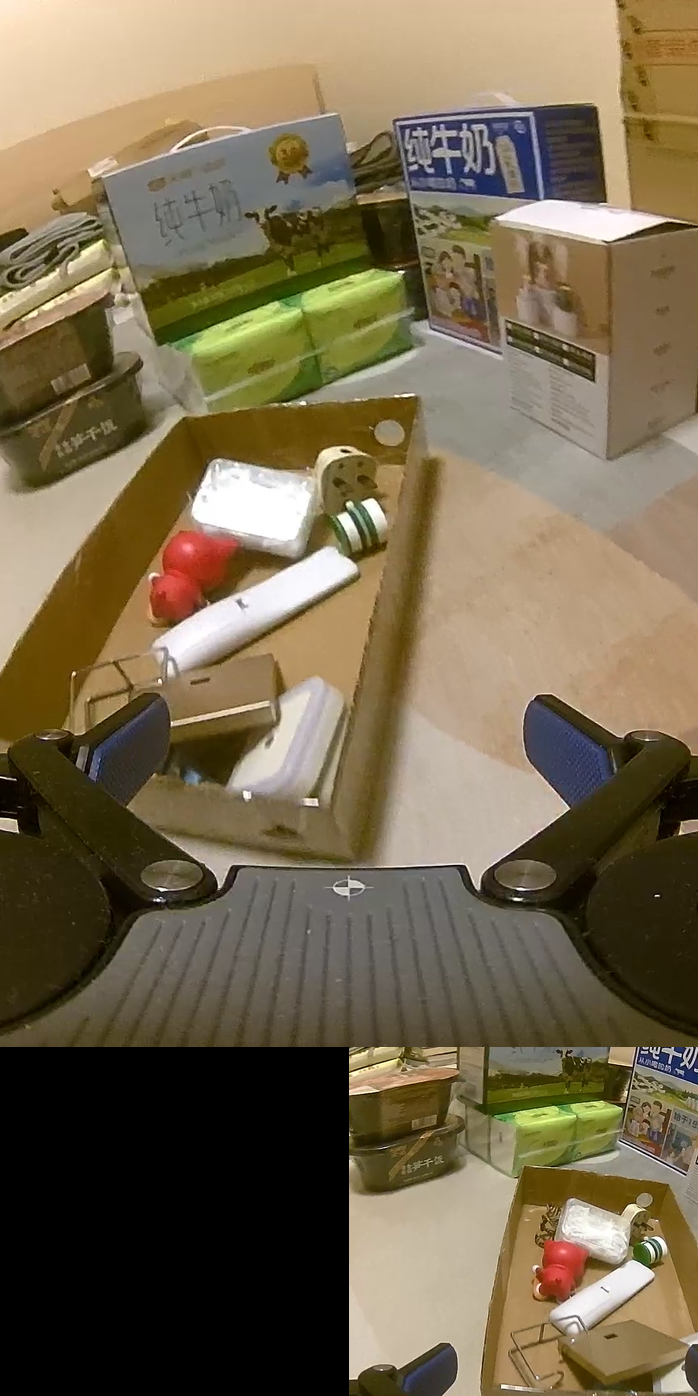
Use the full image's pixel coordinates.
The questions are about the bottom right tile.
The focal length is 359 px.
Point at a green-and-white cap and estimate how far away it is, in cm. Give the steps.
Position in the image: (650, 1250)
Edges: (641, 1263), (658, 1237)
Size in pixels = sqrt((658 - 641)**2 + (1263 - 1237)**2) = 31 px
Physical size ~ 4.0 cm
Distance from the camera = focal length * physical size / size in pixels = 359 * 4.0 / 31 = 46.3 cm
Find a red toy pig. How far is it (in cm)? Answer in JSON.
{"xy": [558, 1268], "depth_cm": 36.9}
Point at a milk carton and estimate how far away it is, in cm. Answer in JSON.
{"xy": [536, 1053], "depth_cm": 51.9}
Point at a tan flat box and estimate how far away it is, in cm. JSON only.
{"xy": [624, 1349], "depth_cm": 29.3}
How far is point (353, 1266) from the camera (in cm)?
37.7
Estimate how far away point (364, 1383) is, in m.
0.079
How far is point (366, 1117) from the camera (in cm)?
42.2
